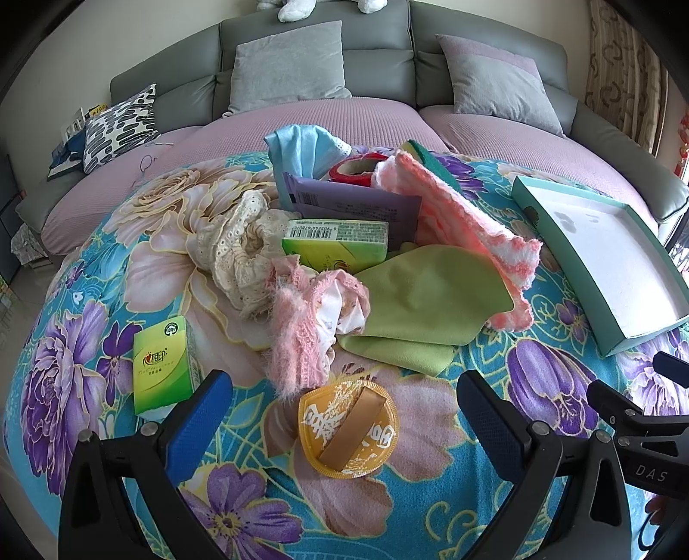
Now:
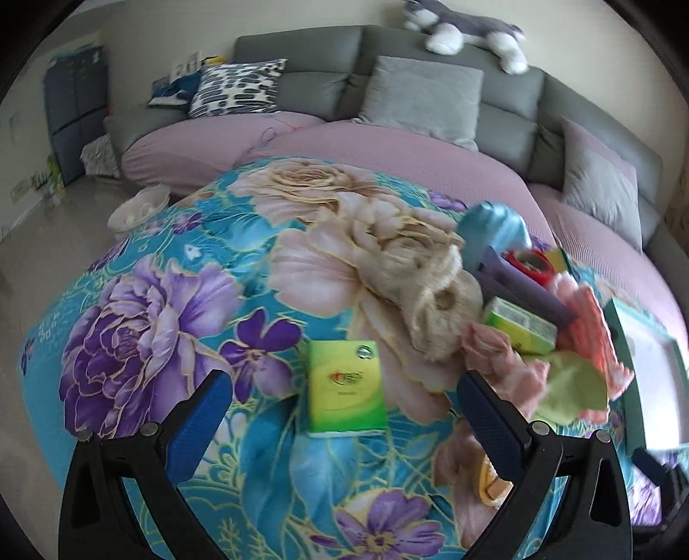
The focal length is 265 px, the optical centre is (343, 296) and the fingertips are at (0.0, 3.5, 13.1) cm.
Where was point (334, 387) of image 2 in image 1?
[146, 369]
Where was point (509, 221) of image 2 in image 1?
[303, 137]
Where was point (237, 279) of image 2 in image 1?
[106, 305]
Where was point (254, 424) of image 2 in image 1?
[117, 421]
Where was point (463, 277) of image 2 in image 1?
[271, 217]
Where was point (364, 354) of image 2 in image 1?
[170, 331]
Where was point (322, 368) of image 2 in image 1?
[139, 355]
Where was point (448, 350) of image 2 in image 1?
[258, 299]
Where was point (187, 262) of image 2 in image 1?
[75, 307]
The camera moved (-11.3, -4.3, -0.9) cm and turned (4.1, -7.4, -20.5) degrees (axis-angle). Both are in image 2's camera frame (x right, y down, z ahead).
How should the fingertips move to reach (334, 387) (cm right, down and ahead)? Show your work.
Same point in image 1: (146, 369)
Lens distortion: too large to triangulate
Depth by eye ≈ 15.3 cm
Right of the camera ≈ -0.5 cm
Down from the camera ≈ 5.5 cm
Offset = (right, down, depth) − fingertips = (-0.5, 5.5, 15.3) − (0.0, 3.5, 13.1) = (-0.5, 2.0, 2.2) cm
Between the fingers? no
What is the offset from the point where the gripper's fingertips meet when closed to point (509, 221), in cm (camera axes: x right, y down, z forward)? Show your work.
Same point in image 1: (303, 137)
Lens distortion: too large to triangulate
Depth by eye ≈ 19.4 cm
Right of the camera ≈ 14.7 cm
Down from the camera ≈ -6.6 cm
Offset = (right, down, depth) − fingertips = (14.7, -6.6, 19.4) − (0.0, 3.5, 13.1) = (14.7, -10.1, 6.3) cm
Between the fingers? no
